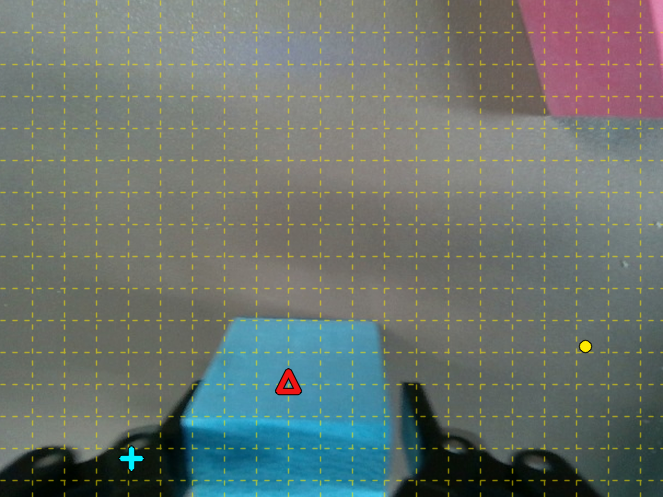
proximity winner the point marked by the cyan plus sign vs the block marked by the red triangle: The point marked by the cyan plus sign
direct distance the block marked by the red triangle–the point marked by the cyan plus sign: 4.7 cm
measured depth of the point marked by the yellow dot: 17.9 cm
